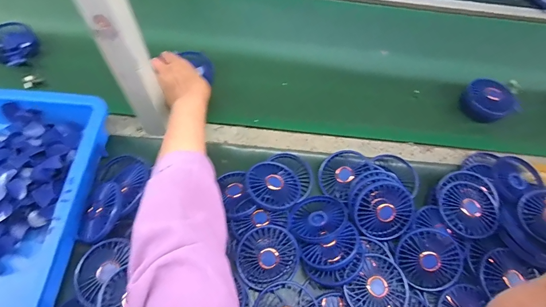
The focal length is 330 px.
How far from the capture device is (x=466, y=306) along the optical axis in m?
0.46

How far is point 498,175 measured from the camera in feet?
1.76

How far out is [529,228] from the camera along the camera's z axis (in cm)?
48.1

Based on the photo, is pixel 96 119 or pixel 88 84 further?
pixel 88 84

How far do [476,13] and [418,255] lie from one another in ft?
2.23

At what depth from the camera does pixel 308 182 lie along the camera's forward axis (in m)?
0.54

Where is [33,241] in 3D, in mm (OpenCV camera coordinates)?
(-343, 126, 467)

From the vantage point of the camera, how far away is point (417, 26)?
0.80 m

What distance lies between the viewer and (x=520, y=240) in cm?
47.8

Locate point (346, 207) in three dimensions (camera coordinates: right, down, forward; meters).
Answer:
(0.112, 0.082, 0.497)

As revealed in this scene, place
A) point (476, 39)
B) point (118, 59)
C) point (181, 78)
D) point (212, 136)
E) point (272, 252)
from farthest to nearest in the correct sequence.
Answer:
point (476, 39) → point (212, 136) → point (181, 78) → point (272, 252) → point (118, 59)

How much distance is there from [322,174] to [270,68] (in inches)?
9.54

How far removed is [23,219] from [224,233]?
318mm

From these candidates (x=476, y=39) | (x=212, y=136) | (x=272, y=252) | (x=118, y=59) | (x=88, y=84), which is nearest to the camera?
(x=118, y=59)

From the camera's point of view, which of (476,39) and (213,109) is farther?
(476,39)

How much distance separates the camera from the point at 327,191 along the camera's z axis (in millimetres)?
534

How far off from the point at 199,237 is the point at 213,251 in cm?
2.0

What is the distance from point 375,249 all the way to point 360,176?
0.11 m

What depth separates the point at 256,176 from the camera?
50.2 cm

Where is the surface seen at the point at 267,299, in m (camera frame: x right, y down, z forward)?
(-0.008, 0.202, 0.449)

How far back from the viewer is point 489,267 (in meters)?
0.46

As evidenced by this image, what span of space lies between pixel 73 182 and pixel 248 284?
10.73 inches
